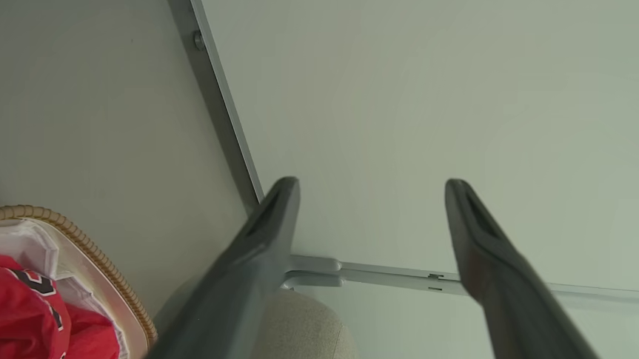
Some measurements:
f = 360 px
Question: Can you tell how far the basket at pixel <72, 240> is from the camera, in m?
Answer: 0.366 m

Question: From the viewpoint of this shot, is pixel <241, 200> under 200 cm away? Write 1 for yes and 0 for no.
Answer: 1

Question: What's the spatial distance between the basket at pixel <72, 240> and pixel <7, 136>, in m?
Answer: 0.179 m

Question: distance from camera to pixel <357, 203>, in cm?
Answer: 79.7 cm

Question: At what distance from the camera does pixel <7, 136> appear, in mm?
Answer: 438 mm

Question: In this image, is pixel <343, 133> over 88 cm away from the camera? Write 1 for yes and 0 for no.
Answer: 0

